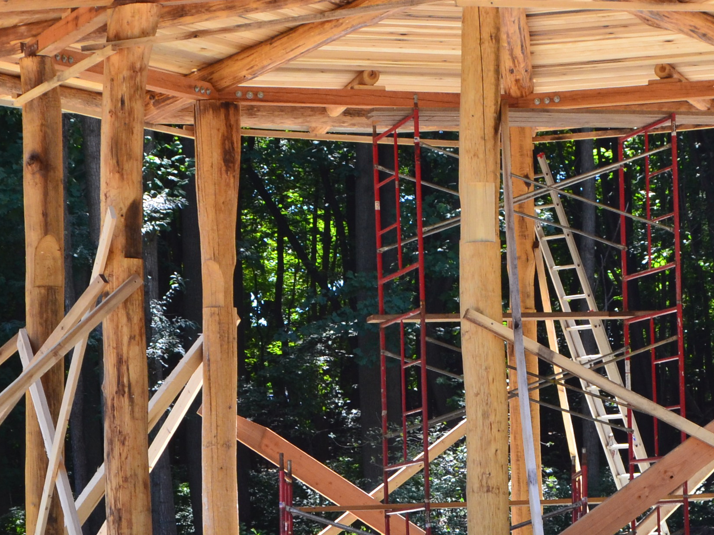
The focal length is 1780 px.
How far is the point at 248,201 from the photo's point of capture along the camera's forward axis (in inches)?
1644

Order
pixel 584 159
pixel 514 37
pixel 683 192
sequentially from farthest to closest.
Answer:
1. pixel 683 192
2. pixel 584 159
3. pixel 514 37

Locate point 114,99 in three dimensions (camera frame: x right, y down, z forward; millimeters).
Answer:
(-1624, -1135, 12117)

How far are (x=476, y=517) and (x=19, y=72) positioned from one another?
549 centimetres

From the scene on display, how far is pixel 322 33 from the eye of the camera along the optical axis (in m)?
12.5

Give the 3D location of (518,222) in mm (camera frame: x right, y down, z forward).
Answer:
(1445, -401, 15877)

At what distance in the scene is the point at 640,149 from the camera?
1600 inches

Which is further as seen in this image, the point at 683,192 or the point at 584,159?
the point at 683,192

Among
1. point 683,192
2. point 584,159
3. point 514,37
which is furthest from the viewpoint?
point 683,192

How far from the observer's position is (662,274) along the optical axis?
39068 millimetres

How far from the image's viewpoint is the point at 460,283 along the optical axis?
39.1 feet

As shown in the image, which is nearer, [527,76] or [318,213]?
[527,76]

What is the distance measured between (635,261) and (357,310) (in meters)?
8.92

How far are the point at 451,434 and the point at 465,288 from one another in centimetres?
529

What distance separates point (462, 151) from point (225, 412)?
3.85m

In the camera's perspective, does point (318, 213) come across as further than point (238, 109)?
Yes

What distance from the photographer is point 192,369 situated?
14982 mm

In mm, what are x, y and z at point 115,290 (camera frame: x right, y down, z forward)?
(-1643, 151, 12361)

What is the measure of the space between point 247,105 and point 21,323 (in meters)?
18.3

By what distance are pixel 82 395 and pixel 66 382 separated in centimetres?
1843

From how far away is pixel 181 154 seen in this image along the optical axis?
3028 cm

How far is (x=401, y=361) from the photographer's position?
13107 mm

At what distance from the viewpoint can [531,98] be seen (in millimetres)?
15976
